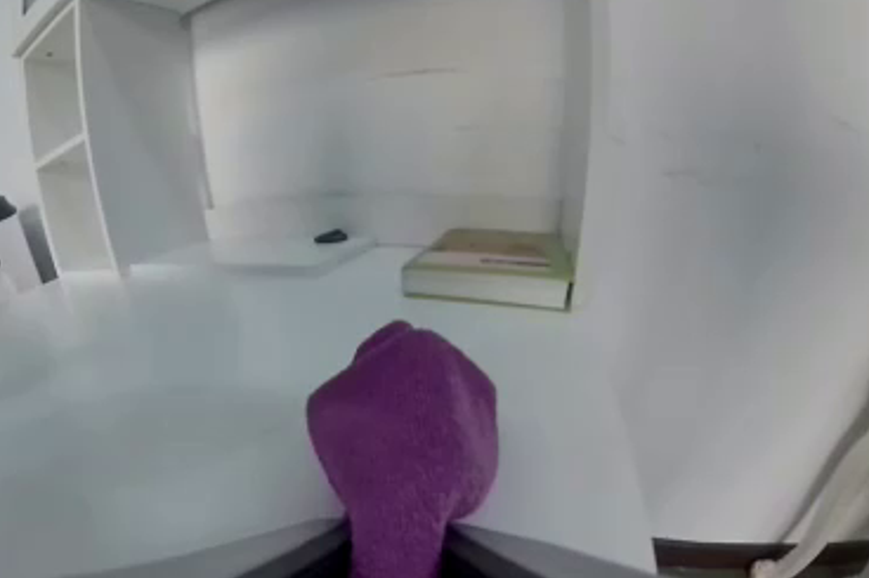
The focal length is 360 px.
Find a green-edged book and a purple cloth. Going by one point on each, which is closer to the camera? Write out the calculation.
Green-edged book: pixel (475, 265), depth ≈ 32.9 cm
Purple cloth: pixel (402, 428), depth ≈ 10.1 cm
Compare the depths: 10.1 < 32.9
Answer: purple cloth
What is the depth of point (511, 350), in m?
0.246
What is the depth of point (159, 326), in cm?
31.7
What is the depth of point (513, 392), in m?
0.201
